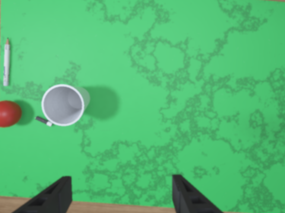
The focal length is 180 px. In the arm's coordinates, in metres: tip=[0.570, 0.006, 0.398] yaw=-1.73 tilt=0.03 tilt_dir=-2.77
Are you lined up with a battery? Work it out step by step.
Battery: at (44, 120)
Where the gripper would land: (130, 100)
Offset right in the picture ~ -0.224 m
Offset up in the picture ~ -0.047 m
Picture right, in the arm's axes = (cos(yaw), sin(yaw)) = (cos(-1.73), sin(-1.73)) = (-0.159, -0.987)
Picture up, in the arm's axes = (-sin(yaw), cos(yaw)) = (0.987, -0.159)
Move = offset right * picture right + offset up * picture up = -0.224 * (-0.159, -0.987) + (-0.047) * (0.987, -0.159) = (-0.011, 0.229) m
Goal = tip + move = (0.570, 0.006) + (-0.011, 0.229) = (0.559, 0.235) m
Length of the move = sqrt((-0.011)**2 + 0.229**2) = 0.229 m
Lined up (within 0.02 m)? 0.229 >= 0.02, so no
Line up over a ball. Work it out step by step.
Ball: at (5, 113)
Where the gripper would land: (130, 100)
Offset right in the picture ~ -0.286 m
Offset up in the picture ~ -0.016 m
Picture right, in the arm's axes = (cos(yaw), sin(yaw)) = (cos(-1.73), sin(-1.73)) = (-0.159, -0.987)
Picture up, in the arm's axes = (-sin(yaw), cos(yaw)) = (0.987, -0.159)
Move = offset right * picture right + offset up * picture up = -0.286 * (-0.159, -0.987) + (-0.016) * (0.987, -0.159) = (0.030, 0.285) m
Goal = tip + move = (0.570, 0.006) + (0.030, 0.285) = (0.600, 0.291) m
Length of the move = sqrt(0.030**2 + 0.285**2) = 0.287 m
Lined up before moving (within 0.02 m)? 0.287 >= 0.02, so no
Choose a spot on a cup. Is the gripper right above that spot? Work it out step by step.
Cup: at (64, 104)
Where the gripper would land: (130, 100)
Offset right in the picture ~ -0.164 m
Offset up in the picture ~ -0.003 m
Picture right, in the arm's axes = (cos(yaw), sin(yaw)) = (cos(-1.73), sin(-1.73)) = (-0.159, -0.987)
Picture up, in the arm's axes = (-sin(yaw), cos(yaw)) = (0.987, -0.159)
Move = offset right * picture right + offset up * picture up = -0.164 * (-0.159, -0.987) + (-0.003) * (0.987, -0.159) = (0.023, 0.162) m
Goal = tip + move = (0.570, 0.006) + (0.023, 0.162) = (0.593, 0.168) m
Length of the move = sqrt(0.023**2 + 0.162**2) = 0.164 m
Lined up (within 0.02 m)? 0.164 >= 0.02, so no
